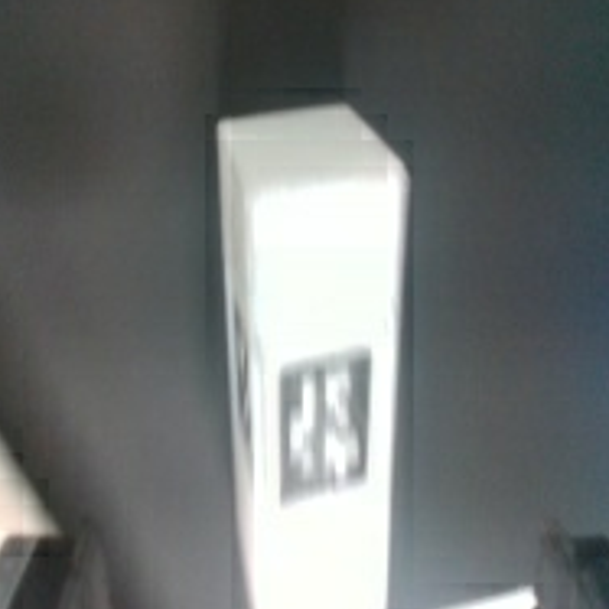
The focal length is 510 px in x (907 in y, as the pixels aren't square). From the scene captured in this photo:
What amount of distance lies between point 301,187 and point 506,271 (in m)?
0.08

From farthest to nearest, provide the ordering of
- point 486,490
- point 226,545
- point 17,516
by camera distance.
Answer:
1. point 486,490
2. point 226,545
3. point 17,516

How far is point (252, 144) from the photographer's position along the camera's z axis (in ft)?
0.36

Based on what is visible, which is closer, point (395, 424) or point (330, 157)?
point (330, 157)

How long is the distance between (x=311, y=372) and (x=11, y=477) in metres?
0.08

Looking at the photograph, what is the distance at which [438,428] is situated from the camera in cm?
16.0

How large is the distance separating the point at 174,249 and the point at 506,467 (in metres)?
0.12

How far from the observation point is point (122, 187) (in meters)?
0.12

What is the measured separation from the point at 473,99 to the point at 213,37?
2.75 inches

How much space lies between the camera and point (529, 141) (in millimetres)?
147

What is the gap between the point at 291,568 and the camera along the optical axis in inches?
4.57

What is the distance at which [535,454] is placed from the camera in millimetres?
176

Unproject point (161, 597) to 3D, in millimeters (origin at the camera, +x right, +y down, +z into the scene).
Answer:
(-40, 46, 144)

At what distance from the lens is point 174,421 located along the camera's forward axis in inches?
5.25

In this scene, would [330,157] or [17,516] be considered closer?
[330,157]

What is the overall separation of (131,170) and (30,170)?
0.068ft

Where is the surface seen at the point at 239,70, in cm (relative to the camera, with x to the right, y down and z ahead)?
(-1.5, -3.0, 11.8)

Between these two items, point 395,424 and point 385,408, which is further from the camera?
point 395,424

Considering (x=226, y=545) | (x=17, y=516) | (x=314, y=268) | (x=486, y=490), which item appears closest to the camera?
(x=314, y=268)

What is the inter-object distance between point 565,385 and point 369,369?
3.73 inches

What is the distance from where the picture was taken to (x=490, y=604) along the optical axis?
18.5cm

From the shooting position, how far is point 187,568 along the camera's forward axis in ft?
0.47

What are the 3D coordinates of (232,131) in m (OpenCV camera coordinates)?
(-0.016, -0.022, 0.116)
